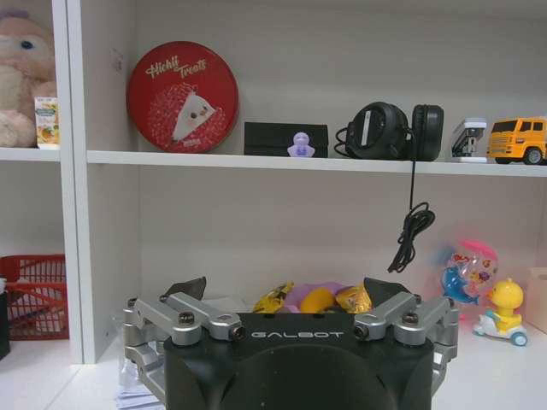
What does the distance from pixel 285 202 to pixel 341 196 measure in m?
0.129

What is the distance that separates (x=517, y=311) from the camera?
29.67 inches

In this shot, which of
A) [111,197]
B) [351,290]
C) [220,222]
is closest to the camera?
[111,197]

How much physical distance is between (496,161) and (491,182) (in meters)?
0.142

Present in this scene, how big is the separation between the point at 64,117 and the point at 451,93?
0.768m

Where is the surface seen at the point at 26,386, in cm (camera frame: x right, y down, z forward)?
(-35.3, 26.2, 48.5)

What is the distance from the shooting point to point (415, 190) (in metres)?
0.769

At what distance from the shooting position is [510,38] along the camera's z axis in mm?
737

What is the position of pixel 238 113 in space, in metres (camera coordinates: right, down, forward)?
(-0.066, -0.206, 0.729)

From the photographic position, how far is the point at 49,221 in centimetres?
73.6

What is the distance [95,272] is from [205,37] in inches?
20.22

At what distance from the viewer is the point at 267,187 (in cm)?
75.1

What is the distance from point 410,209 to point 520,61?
52.7 cm

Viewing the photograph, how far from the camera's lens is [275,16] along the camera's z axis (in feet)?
2.299

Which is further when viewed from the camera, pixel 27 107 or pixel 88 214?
pixel 27 107

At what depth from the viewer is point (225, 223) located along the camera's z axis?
0.760 metres

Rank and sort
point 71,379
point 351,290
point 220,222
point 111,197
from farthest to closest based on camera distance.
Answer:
point 220,222 > point 351,290 > point 111,197 > point 71,379

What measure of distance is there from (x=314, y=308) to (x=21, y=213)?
26.27 inches

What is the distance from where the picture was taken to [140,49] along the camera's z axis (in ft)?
2.291

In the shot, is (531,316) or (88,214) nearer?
(88,214)

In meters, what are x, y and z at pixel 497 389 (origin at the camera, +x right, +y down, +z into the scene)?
(0.351, 0.281, 0.509)

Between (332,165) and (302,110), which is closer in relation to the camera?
(332,165)

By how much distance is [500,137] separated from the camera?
2.055 feet
